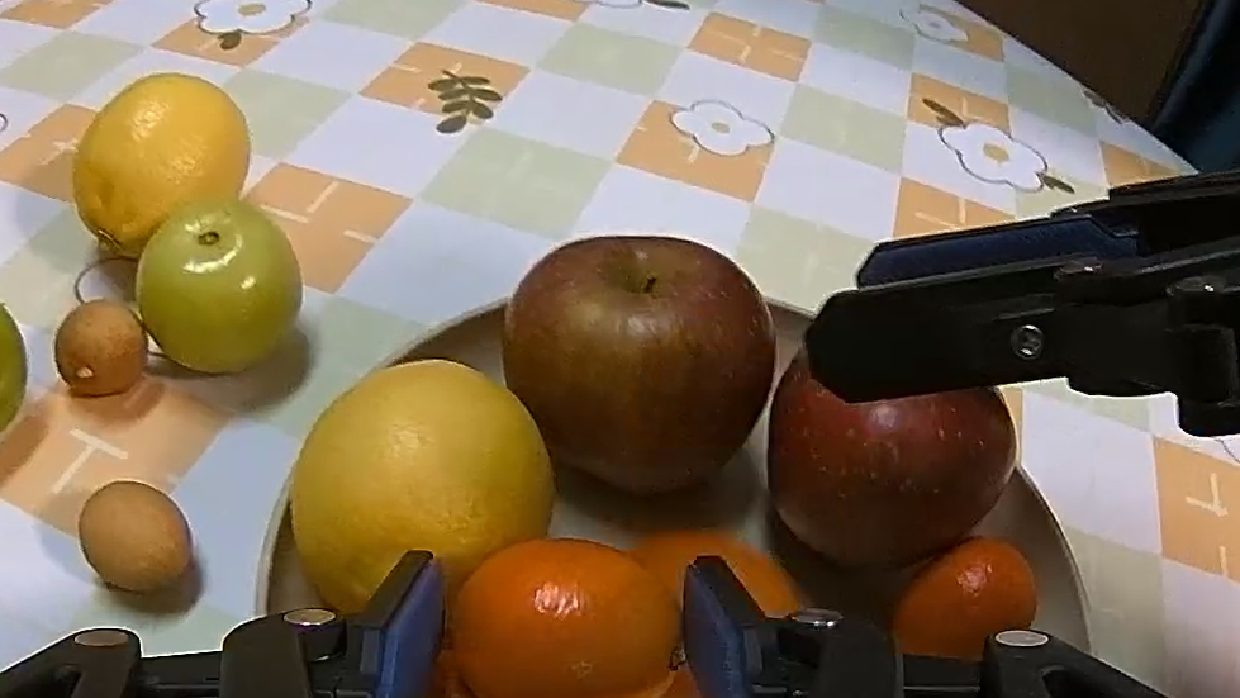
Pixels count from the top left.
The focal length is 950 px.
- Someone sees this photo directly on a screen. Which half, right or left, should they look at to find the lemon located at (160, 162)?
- Left.
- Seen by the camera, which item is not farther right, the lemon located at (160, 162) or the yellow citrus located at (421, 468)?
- The lemon.
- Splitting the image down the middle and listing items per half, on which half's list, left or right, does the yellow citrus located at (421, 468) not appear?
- Right.
